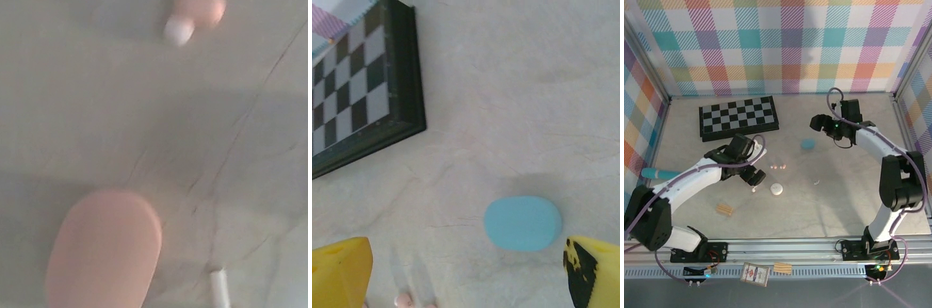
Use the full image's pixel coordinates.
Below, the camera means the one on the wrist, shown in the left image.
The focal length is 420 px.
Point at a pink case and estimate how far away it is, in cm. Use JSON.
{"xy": [103, 262], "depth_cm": 16.1}
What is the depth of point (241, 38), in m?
0.183
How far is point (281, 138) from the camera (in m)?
0.179
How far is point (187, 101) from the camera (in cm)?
18.5
